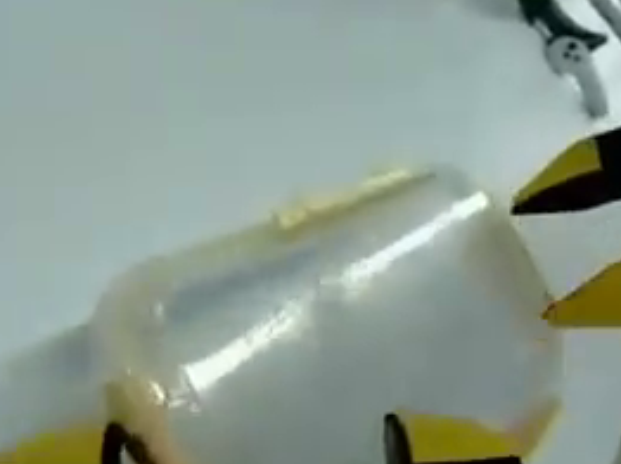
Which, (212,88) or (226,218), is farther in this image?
(212,88)

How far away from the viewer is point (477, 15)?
1.834 feet

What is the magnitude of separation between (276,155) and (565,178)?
0.145m

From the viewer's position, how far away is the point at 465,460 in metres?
0.087

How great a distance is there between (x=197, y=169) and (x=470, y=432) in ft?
0.568

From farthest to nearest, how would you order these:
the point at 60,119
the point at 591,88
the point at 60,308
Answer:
the point at 591,88
the point at 60,119
the point at 60,308

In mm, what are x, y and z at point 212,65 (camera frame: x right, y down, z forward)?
(-54, -93, 265)

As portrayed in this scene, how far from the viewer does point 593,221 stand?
0.475m

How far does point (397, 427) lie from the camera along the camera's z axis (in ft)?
0.344

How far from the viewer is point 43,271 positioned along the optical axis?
0.169m

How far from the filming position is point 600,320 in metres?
0.160

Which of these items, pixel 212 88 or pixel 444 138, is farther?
pixel 444 138

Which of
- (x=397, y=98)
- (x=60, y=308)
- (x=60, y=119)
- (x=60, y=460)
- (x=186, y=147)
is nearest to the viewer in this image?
(x=60, y=460)

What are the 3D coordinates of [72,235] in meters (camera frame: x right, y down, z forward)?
(-0.093, 0.003, 0.181)

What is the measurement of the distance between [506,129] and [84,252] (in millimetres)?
389

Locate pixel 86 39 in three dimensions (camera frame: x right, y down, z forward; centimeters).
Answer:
(-11.3, -9.8, 22.4)

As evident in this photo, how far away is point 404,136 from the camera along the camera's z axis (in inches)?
13.20

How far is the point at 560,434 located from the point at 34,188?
344mm

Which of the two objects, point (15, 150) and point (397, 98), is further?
point (397, 98)

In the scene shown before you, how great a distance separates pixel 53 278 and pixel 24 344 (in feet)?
0.093

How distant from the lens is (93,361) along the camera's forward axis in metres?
0.166

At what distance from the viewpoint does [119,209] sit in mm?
198

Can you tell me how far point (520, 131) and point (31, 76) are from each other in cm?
42.5
